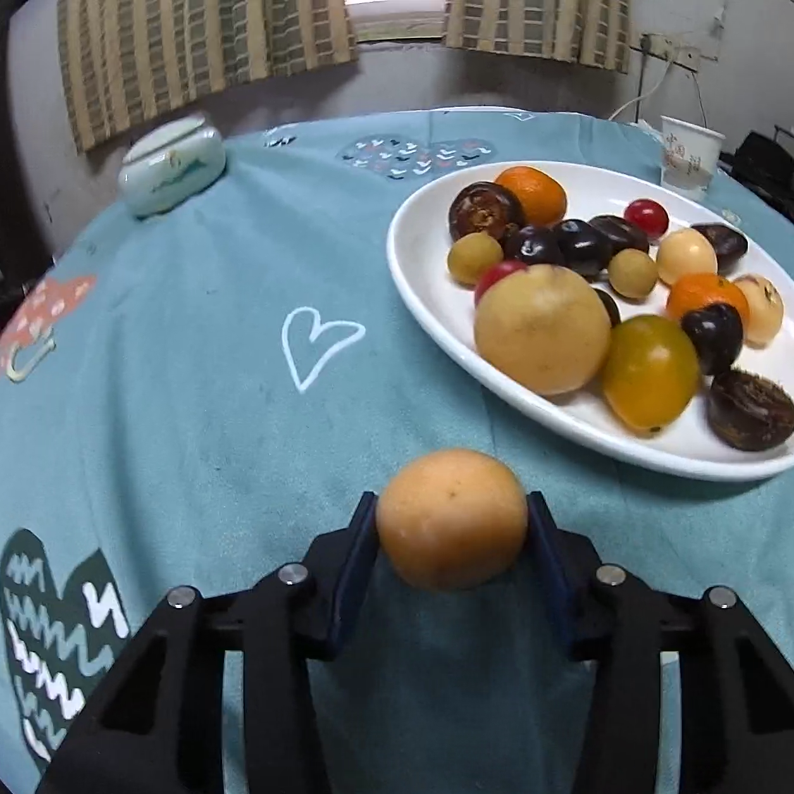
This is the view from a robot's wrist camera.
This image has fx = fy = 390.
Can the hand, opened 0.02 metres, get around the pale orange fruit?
nope
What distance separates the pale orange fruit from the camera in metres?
0.097
